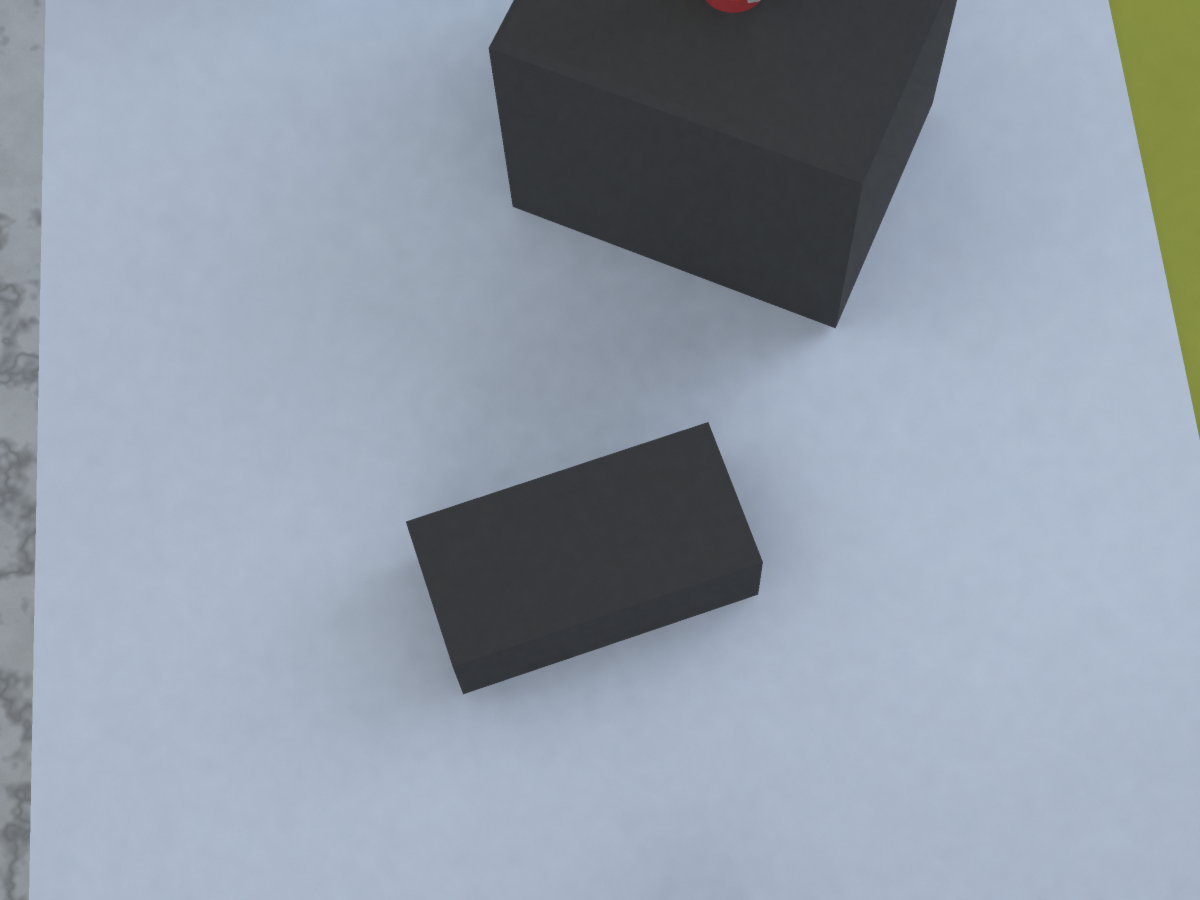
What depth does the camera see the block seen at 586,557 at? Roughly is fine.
48cm.
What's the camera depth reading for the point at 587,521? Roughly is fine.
48cm.
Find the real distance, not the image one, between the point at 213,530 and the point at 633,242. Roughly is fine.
13cm.
